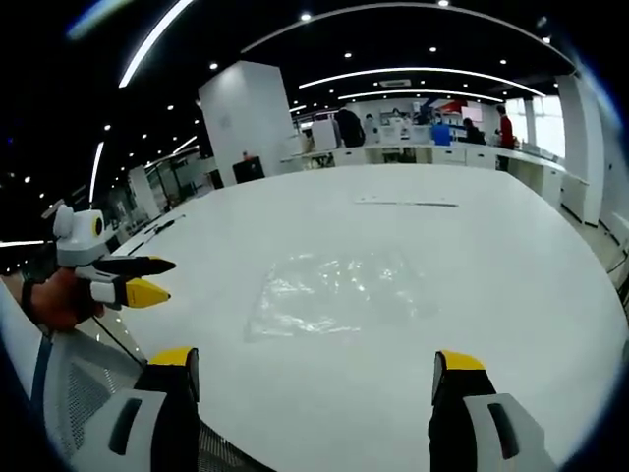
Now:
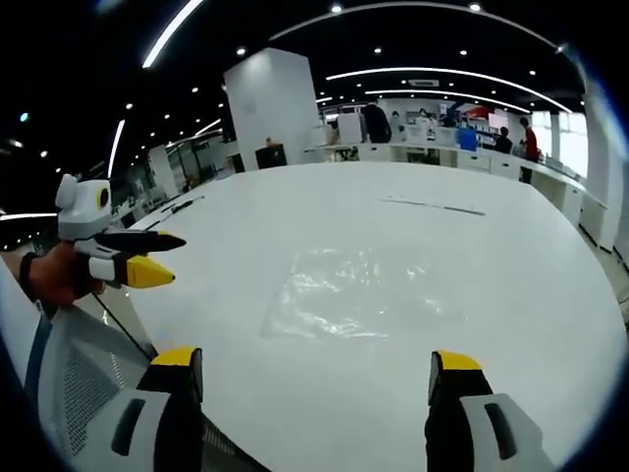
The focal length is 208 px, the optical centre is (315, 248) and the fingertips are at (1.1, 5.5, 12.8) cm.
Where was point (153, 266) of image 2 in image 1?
[150, 287]
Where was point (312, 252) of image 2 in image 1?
[288, 258]
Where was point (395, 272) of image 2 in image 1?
[370, 270]
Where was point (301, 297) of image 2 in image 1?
[279, 301]
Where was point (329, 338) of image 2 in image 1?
[306, 336]
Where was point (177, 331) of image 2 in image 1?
[169, 344]
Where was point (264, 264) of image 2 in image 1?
[244, 274]
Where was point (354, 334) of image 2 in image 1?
[329, 330]
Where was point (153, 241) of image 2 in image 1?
[146, 265]
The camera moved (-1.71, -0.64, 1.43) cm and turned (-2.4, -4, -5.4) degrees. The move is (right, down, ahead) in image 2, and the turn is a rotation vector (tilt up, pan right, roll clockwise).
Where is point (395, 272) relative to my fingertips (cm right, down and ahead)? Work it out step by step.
Match in image 1: (370, 270)
Lens distortion: too large to triangulate
Depth by eye ≈ 28.5 cm
Right of the camera ≈ 11.7 cm
Down from the camera ≈ 3.5 cm
Offset = (right, down, depth) − fingertips = (11.7, 3.5, 28.5) − (1.1, 5.5, 12.8) = (10.6, -2.0, 15.7) cm
Between the fingers? no
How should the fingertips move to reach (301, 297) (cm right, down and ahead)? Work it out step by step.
Match in image 1: (279, 301)
Lens distortion: too large to triangulate
Depth by eye ≈ 27.6 cm
Right of the camera = (x − centre x) × depth / focal length = (301 − 315) × 27.6 / 208 = -1.9 cm
Down from the camera = (y − centre y) × depth / focal length = (297 − 248) × 27.6 / 208 = 6.5 cm
Offset = (right, down, depth) − fingertips = (-1.9, 6.5, 27.6) − (1.1, 5.5, 12.8) = (-3.0, 1.0, 14.8) cm
Between the fingers? no
